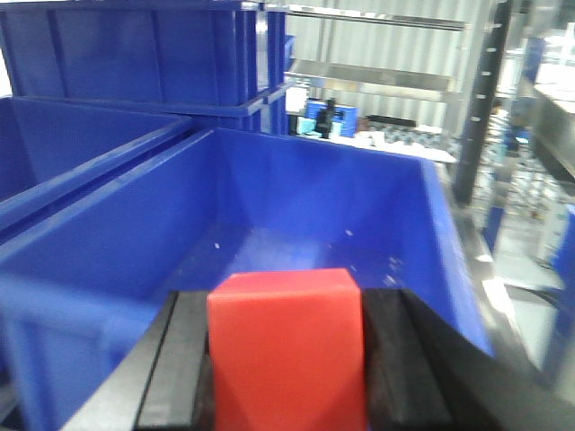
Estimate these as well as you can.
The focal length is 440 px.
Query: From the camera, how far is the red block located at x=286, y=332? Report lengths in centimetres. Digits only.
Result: 9.2
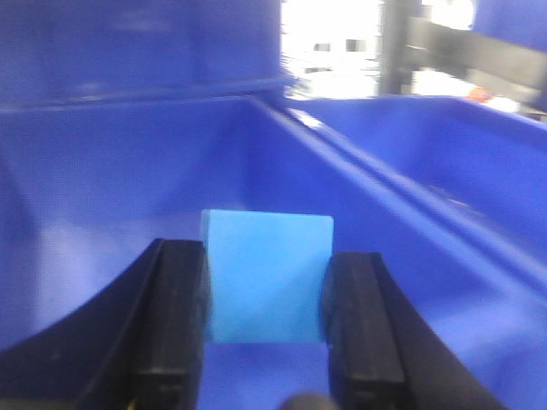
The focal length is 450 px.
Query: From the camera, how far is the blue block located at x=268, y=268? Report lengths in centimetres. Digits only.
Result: 11.6
